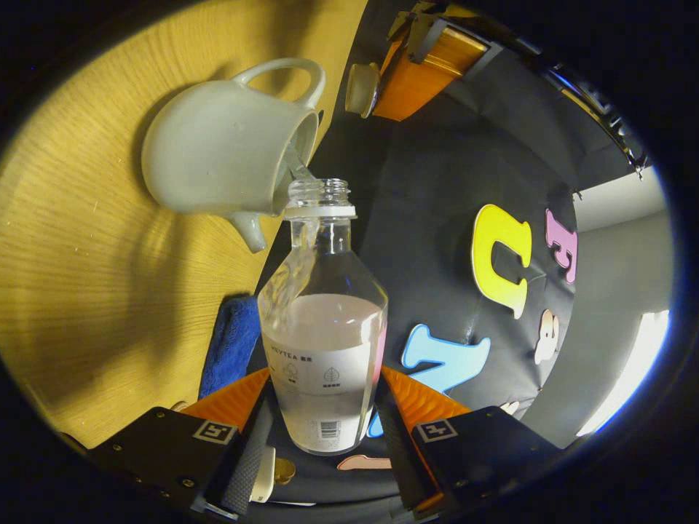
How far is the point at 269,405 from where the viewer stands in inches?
3.83

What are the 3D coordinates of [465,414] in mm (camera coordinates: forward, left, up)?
(68, -53, -72)

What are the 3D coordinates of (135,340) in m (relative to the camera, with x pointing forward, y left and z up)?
(0.113, 0.171, -0.072)

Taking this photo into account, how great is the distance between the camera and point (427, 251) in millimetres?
523

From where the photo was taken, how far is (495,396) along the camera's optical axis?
557 mm

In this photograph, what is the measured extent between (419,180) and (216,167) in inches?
22.09

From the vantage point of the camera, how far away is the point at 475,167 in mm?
551

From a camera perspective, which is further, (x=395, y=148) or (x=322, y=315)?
(x=395, y=148)

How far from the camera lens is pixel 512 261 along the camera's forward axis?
57.4cm

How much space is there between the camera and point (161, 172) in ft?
0.229

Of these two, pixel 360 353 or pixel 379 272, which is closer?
pixel 360 353

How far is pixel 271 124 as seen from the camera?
2.92 inches

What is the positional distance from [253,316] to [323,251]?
32.4cm

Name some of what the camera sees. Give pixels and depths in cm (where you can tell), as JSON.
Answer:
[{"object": "clear plastic water bottle", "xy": [322, 343]}, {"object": "white ceramic teapot", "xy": [213, 164], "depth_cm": 7.5}]

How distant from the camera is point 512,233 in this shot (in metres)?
0.585

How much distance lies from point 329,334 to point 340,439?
9.8 centimetres

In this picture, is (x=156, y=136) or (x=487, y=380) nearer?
(x=156, y=136)

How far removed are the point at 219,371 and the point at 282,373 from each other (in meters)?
0.319
